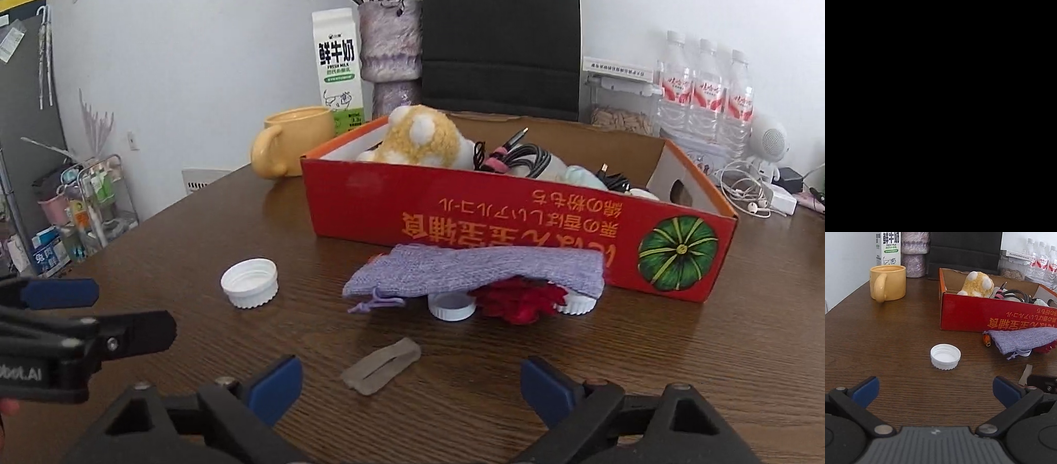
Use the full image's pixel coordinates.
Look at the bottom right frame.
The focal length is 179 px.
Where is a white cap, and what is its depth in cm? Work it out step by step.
Pixel: (945, 356)
Endpoints: (930, 356), (960, 357)
Size in the image = sqrt((960 - 930)**2 + (357 - 356)**2) = 30 px
Actual size ~ 4.1 cm
Distance = focal length * actual size / size in the image = 179 * 4.1 / 30 = 24.5 cm
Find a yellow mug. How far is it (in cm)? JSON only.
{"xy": [887, 282], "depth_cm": 40.9}
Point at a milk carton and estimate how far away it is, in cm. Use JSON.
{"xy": [888, 240], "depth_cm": 52.8}
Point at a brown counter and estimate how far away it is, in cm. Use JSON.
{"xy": [894, 322], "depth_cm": 34.6}
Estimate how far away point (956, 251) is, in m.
0.60
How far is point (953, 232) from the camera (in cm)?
56.3
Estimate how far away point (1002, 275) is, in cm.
62.8
